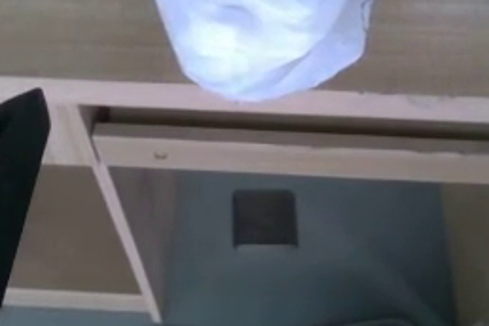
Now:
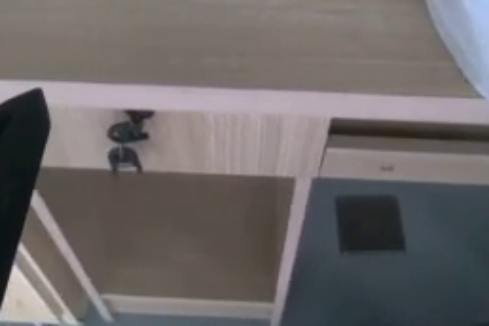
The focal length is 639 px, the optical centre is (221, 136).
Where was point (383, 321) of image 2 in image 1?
[268, 314]
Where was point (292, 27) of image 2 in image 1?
[30, 15]
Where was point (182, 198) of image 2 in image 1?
[67, 191]
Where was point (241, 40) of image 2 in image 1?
out of view
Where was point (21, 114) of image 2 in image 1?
on the gripper
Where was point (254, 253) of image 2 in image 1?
hidden
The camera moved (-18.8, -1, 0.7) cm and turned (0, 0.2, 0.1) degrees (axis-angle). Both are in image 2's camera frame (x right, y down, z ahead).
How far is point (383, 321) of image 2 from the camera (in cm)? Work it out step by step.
Same point in image 1: (268, 314)
Lens distortion: small
Without the rotation = (268, 314) rotated by (0, -0.2, -0.1) degrees = (266, 314)
Shift in x = 266 − 383 = -117 px
Pixels from centre = 266 − 221 = 45 px
Depth = (focal length × move right − pixels from centre × move ahead) ÷ shift = (639 × (-18.8) − 45 × 0.7) ÷ (-117) = (-12013.2 − 31.5) ÷ (-117) = -12044.7 ÷ (-117) = 102.9 cm
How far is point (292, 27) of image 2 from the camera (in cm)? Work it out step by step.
Same point in image 1: (30, 15)
Lens distortion: small
Without the rotation = (30, 15) rotated by (0, -0.2, -0.1) degrees = (27, 15)
Shift in x = 27 − 292 = -265 px
Pixels from centre = 27 − 221 = -194 px
Depth = (focal length × move right − pixels from centre × move ahead) ÷ shift = (639 × (-18.8) − (-194) × 0.7) ÷ (-265) = (-12013.2 − (-135.8)) ÷ (-265) = -11877.4 ÷ (-265) = 44.8 cm
